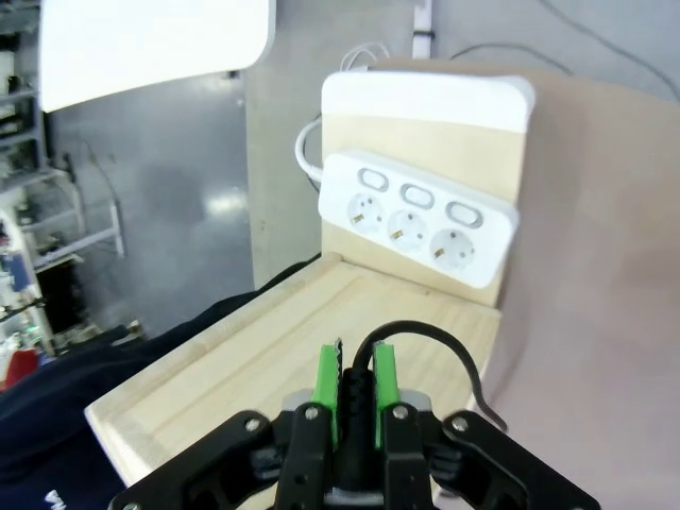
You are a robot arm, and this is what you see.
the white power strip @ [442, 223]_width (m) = 0.074
